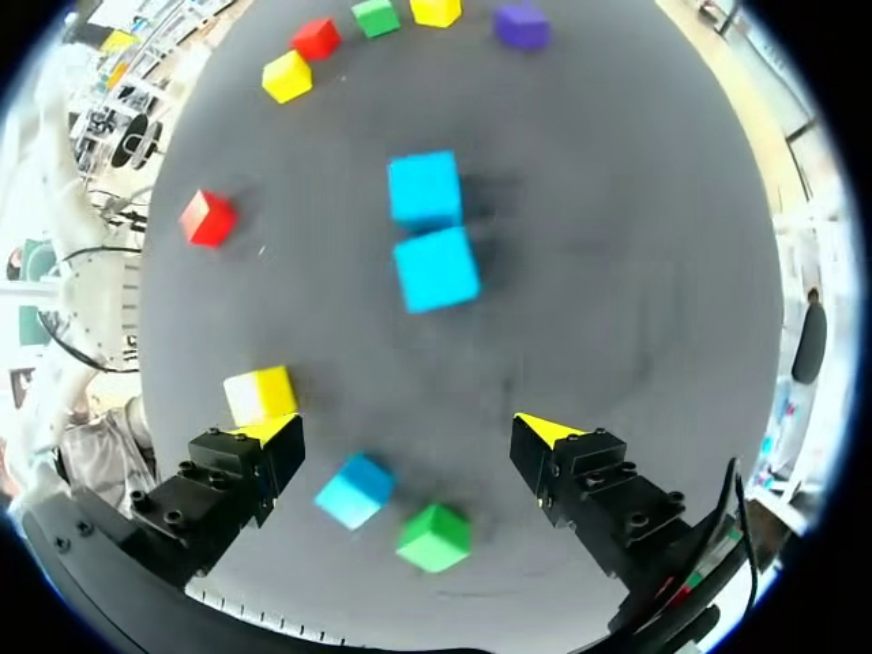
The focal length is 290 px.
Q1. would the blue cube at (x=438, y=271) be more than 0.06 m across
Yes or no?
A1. No

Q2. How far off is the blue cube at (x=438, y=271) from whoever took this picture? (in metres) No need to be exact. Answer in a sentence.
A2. The blue cube at (x=438, y=271) is at a depth of 0.12 m.

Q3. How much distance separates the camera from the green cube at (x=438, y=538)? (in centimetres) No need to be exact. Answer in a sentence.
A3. The green cube at (x=438, y=538) sits 12 cm from the camera.

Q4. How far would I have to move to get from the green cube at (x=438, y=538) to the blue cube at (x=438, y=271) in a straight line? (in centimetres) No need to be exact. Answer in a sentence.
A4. Going straight from the green cube at (x=438, y=538) to the blue cube at (x=438, y=271) covers 14 cm.

